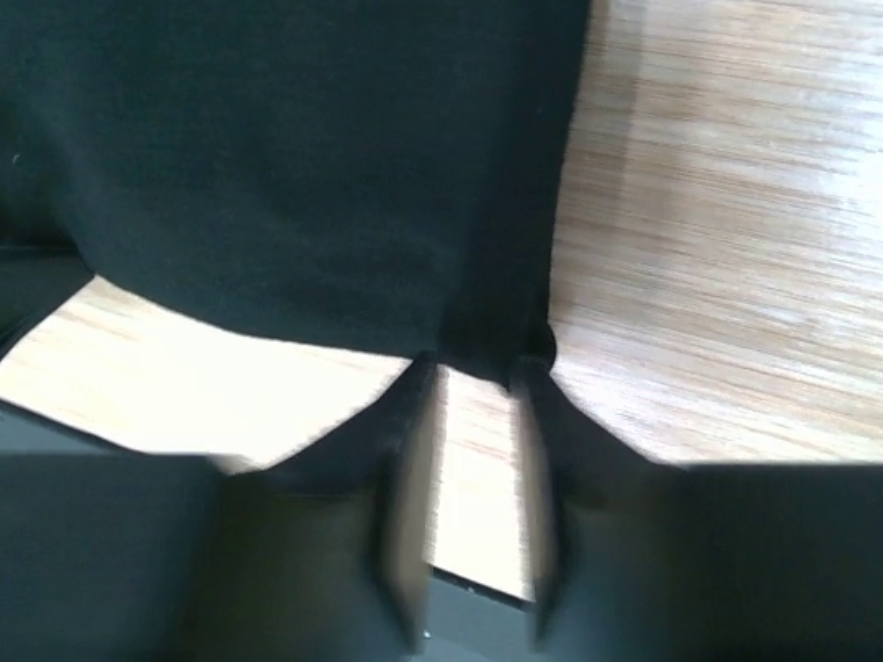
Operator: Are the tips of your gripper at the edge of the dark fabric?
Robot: Yes, they are.
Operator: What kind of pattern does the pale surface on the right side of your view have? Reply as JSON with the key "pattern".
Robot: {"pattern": "wood grain"}
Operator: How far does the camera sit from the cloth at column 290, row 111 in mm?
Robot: 159 millimetres
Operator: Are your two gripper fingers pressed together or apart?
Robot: The two fingers are apart, with a gap between them.
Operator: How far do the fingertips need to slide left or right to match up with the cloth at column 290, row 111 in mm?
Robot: 46 millimetres left
